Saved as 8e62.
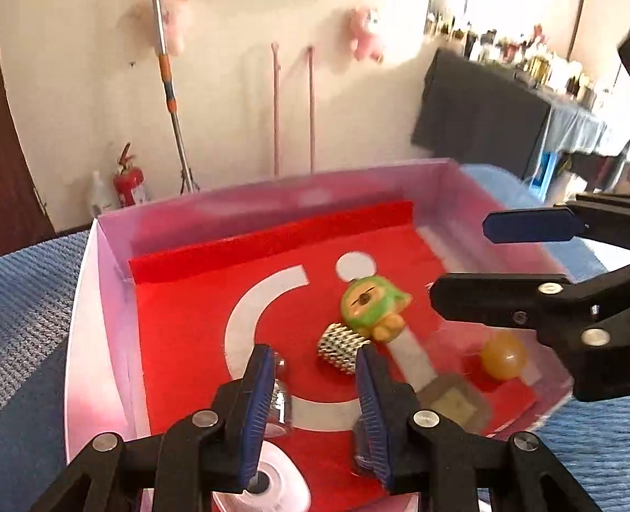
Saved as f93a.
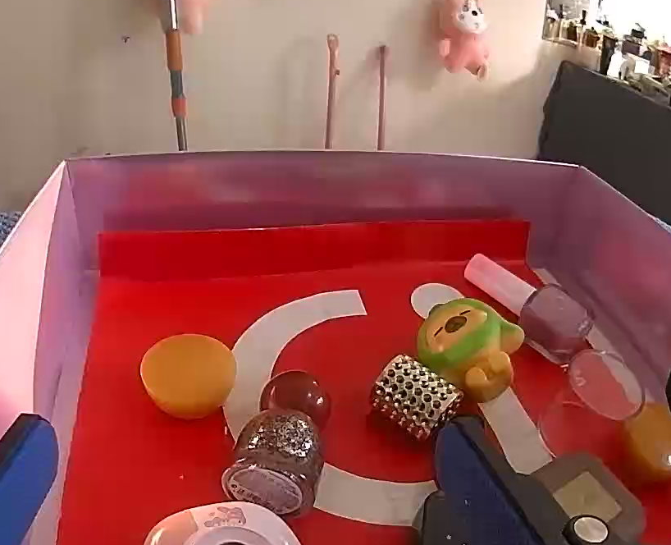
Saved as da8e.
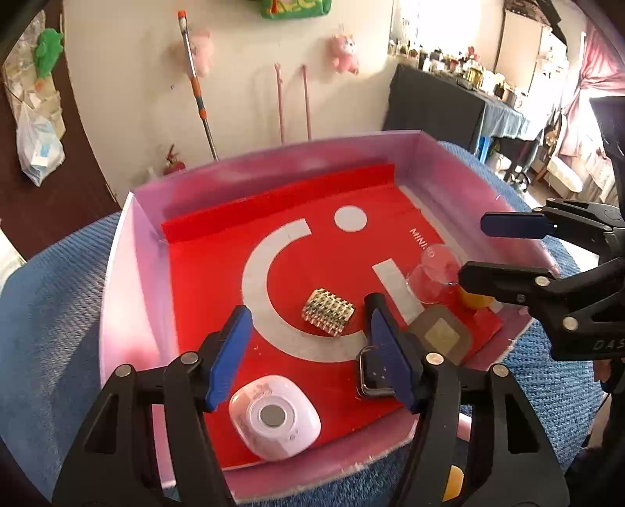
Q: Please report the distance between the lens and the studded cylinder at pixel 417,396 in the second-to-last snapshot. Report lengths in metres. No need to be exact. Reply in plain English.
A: It's about 0.19 m away.
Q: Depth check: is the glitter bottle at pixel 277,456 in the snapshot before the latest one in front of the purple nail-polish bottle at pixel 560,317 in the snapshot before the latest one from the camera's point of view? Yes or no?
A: yes
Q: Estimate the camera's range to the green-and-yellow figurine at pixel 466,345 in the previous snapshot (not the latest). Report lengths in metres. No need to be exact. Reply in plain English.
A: It's roughly 0.20 m from the lens.
